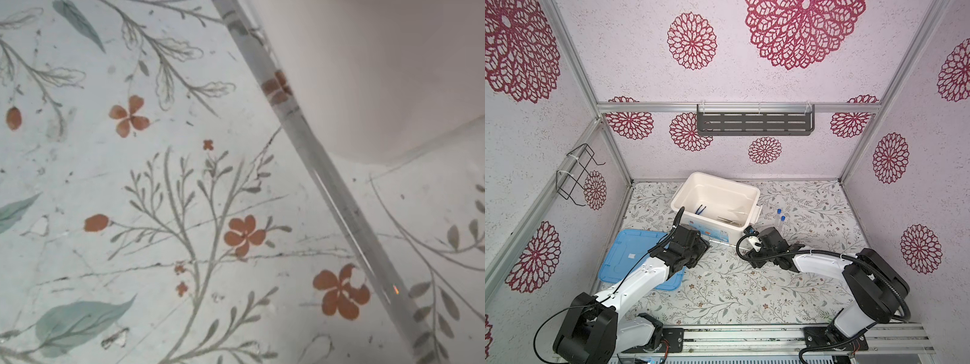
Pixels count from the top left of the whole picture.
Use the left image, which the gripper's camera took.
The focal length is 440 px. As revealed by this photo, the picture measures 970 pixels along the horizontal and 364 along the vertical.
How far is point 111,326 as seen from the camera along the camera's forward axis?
15.2 cm

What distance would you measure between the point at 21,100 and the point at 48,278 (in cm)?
6.2

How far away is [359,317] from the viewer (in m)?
0.133

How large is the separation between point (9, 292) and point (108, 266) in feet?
0.108

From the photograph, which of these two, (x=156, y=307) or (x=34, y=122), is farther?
(x=34, y=122)

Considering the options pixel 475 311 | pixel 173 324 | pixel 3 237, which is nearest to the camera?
pixel 475 311

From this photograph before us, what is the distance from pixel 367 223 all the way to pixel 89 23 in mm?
125

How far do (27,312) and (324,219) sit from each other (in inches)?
3.91

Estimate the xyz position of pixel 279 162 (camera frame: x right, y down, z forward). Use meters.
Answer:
(0.014, -0.006, 0.151)

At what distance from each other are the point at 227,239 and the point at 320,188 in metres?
0.034

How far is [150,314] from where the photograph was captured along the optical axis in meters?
0.150

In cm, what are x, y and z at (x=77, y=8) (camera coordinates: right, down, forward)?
(-6.0, -6.2, 18.3)

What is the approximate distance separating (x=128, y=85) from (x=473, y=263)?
132 millimetres

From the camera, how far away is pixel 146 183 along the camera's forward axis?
0.526 feet

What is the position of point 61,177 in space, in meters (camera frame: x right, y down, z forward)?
(-0.059, -0.001, 0.168)

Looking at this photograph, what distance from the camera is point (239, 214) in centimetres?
15.0

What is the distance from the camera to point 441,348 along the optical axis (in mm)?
125

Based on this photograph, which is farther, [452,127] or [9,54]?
[9,54]

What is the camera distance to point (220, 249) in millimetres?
149

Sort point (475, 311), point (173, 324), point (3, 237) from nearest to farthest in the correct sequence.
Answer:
point (475, 311), point (173, 324), point (3, 237)

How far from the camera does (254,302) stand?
14.2 centimetres

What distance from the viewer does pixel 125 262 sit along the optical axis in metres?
0.156
